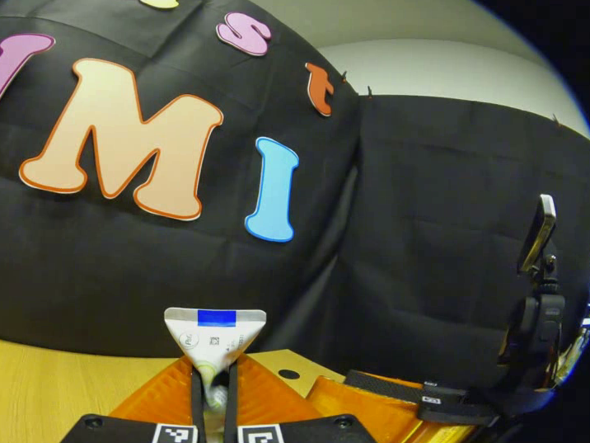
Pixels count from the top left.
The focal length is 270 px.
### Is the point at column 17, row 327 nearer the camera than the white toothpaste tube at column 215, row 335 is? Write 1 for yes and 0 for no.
0

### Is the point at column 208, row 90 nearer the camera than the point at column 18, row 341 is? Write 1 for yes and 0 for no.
0

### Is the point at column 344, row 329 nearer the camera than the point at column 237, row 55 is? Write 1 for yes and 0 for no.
0

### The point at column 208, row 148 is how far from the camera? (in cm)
51.6 cm from the camera.

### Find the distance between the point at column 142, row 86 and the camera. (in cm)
I'd say 39.6 cm.

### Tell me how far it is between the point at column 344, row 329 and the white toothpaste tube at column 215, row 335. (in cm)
Approximately 82.8 cm.

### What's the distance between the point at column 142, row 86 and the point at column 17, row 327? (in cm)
Roughly 57.3 cm.

